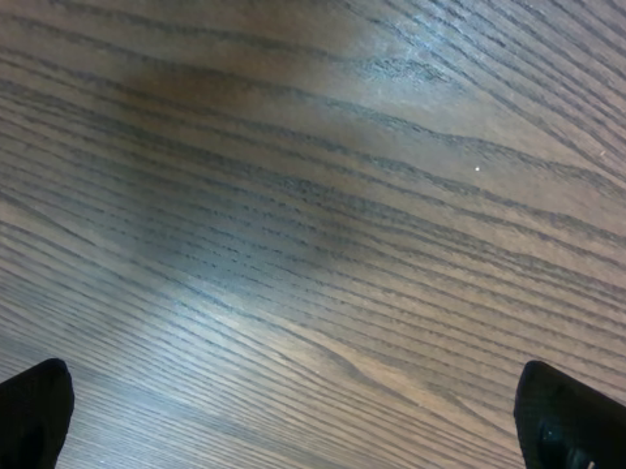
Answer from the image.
point (230,318) depth estimate (meters): 0.193
depth of point (491,91) (meters): 0.158
farther target (point (98,319), point (86,429)): point (86,429)
point (125,98) vs point (218,254) farther: point (218,254)
